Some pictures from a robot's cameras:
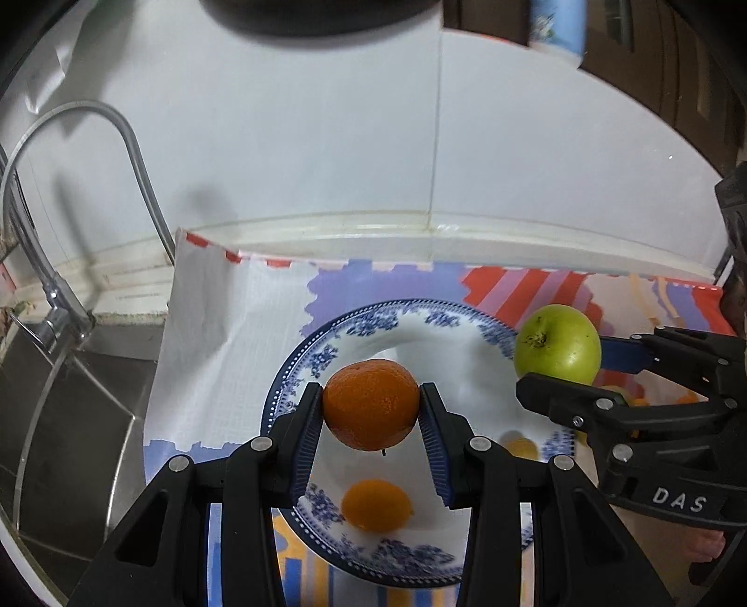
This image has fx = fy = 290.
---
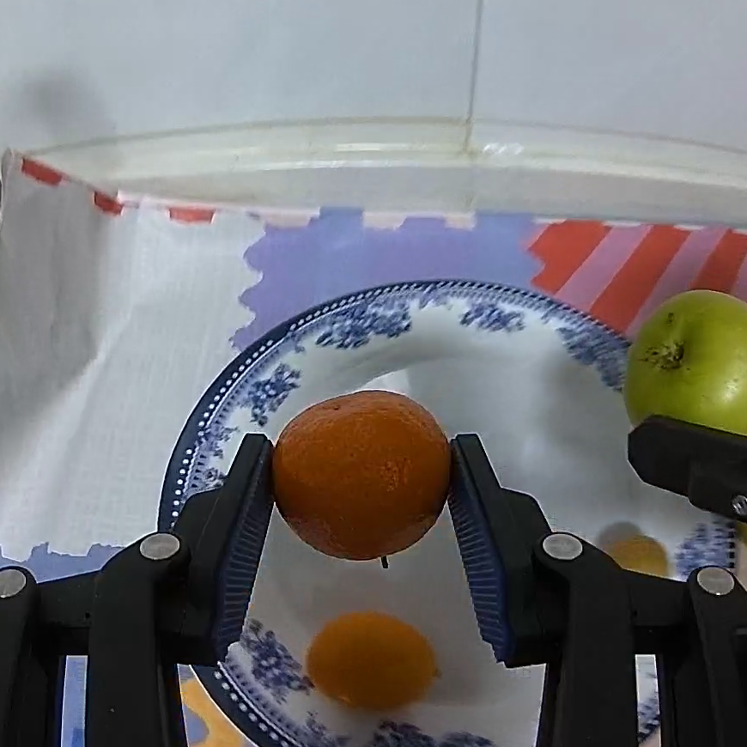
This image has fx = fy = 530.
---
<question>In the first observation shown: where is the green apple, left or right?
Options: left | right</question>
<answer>right</answer>
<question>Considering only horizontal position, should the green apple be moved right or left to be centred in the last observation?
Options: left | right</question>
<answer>left</answer>
